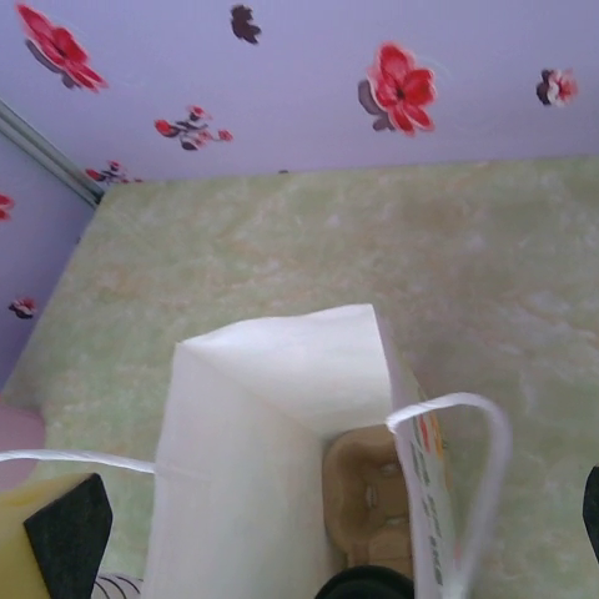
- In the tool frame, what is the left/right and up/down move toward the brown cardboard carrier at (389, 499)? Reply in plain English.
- To aim the arm at the brown cardboard carrier at (389, 499), jog it 4.6cm right and 27.6cm down.
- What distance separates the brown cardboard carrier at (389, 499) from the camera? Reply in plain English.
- The z-distance from the camera to the brown cardboard carrier at (389, 499) is 43.9cm.
